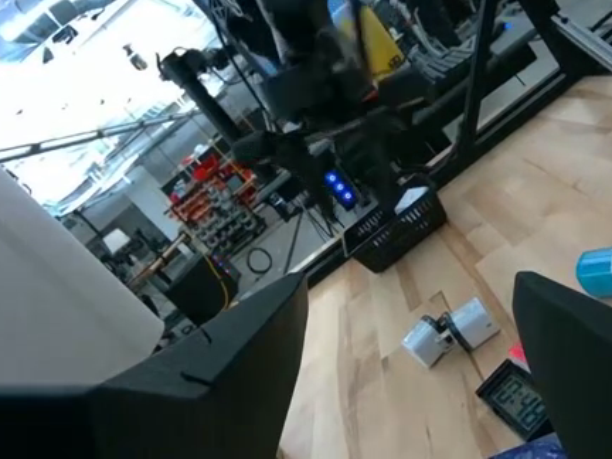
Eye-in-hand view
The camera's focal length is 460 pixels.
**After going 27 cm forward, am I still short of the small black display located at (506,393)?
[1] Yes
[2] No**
2

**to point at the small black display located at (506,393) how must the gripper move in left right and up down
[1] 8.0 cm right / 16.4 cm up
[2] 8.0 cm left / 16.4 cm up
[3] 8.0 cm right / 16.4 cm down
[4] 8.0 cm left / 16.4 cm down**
3

